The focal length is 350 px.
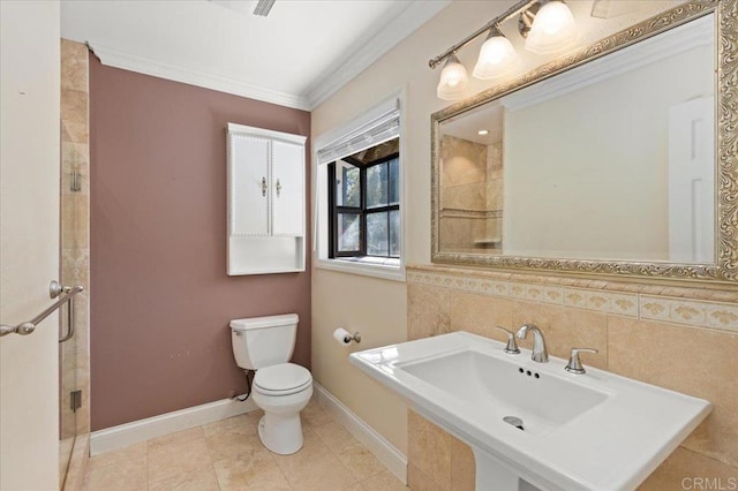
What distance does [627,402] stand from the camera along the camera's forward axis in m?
0.85

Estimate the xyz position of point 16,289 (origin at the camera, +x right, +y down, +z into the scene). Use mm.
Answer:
(-775, 98, 768)

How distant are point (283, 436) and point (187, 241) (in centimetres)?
138

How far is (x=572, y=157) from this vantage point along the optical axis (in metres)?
1.13

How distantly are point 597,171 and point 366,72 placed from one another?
153 centimetres

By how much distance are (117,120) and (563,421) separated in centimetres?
269

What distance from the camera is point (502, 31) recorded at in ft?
4.34

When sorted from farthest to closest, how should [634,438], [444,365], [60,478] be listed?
[60,478] → [444,365] → [634,438]

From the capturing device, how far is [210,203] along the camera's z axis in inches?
94.6

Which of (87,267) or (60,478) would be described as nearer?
(60,478)

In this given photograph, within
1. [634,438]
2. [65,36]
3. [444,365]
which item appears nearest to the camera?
[634,438]

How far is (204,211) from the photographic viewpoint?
2.38 m

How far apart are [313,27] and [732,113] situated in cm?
179

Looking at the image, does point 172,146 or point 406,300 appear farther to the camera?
point 172,146

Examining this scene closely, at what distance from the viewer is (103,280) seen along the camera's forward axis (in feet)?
6.84

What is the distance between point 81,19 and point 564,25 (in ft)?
7.38

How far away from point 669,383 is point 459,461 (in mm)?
898

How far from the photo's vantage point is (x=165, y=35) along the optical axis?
6.36 ft

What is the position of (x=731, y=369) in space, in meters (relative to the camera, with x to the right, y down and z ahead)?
(0.84, 0.29, 0.81)

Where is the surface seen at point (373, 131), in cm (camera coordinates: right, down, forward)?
(2, -68, 210)

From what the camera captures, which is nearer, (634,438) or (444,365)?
(634,438)

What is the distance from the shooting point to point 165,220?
89.1 inches

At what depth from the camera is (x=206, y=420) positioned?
2.36 metres
